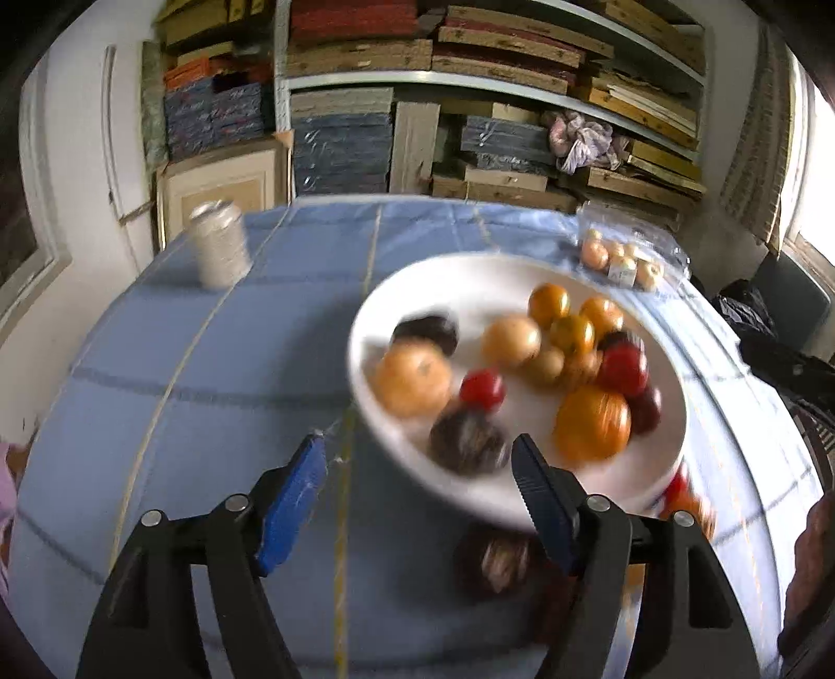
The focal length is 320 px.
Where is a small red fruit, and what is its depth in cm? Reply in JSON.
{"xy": [483, 389], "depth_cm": 18.9}
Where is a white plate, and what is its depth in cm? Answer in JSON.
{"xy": [470, 282], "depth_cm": 29.5}
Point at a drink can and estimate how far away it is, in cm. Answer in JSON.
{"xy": [219, 251], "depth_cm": 27.8}
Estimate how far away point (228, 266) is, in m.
0.294
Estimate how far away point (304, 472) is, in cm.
9.3
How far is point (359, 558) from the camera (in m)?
0.141
